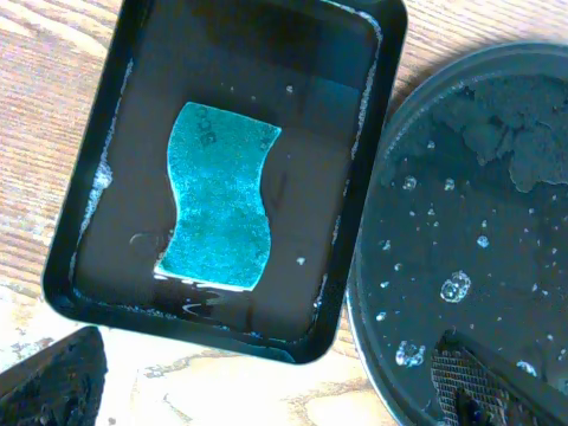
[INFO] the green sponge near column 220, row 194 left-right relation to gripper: left
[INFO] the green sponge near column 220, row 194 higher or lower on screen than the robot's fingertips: higher
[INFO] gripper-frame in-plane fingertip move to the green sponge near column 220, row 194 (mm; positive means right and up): (-35, -35)
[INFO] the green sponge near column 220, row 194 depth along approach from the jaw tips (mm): 180
